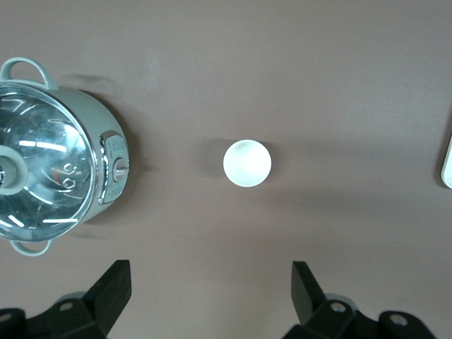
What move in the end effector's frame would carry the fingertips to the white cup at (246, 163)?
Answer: Right by 4.1 centimetres, then up by 5.1 centimetres, then forward by 30.4 centimetres.
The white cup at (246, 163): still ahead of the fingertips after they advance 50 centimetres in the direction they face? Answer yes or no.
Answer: No.
